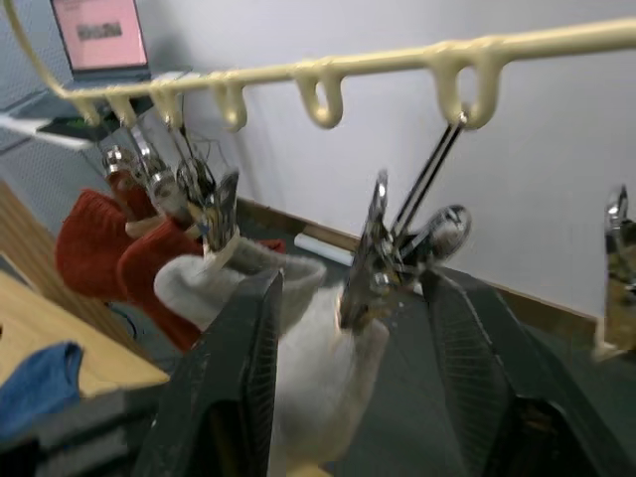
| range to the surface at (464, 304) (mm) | 77 |
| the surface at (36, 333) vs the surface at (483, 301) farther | surface at (36, 333) |
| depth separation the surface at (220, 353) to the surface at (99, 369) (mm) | 293 |
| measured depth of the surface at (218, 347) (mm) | 68 |
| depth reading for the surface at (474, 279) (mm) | 85 |
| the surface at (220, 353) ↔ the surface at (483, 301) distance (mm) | 51 |
